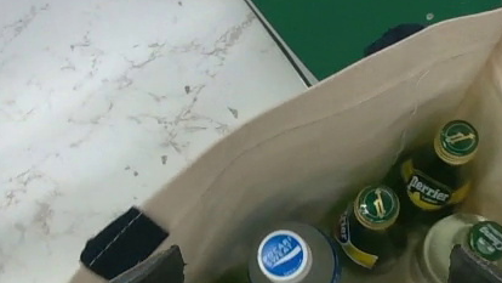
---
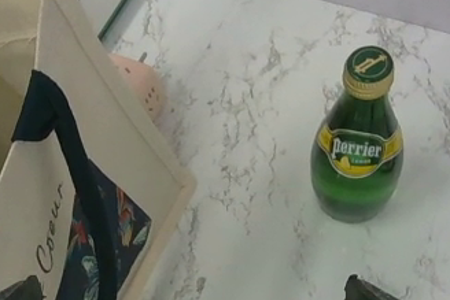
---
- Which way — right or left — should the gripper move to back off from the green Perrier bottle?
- Left.
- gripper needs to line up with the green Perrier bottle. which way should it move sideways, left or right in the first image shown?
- Right.
